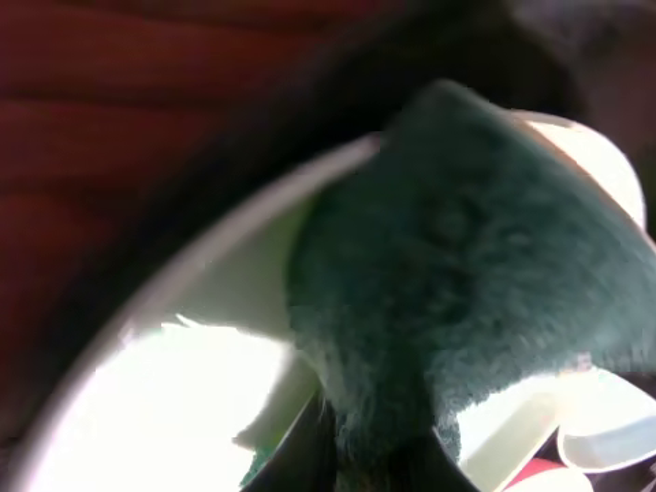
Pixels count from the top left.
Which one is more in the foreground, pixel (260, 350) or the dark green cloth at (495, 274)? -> The dark green cloth at (495, 274)
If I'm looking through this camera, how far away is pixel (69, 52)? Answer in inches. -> 2.7 in
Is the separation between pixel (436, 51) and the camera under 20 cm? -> Yes
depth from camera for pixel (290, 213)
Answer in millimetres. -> 98 mm
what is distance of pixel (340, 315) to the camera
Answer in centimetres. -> 8.8 cm
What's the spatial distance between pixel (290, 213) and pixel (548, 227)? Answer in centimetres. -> 5.4 cm
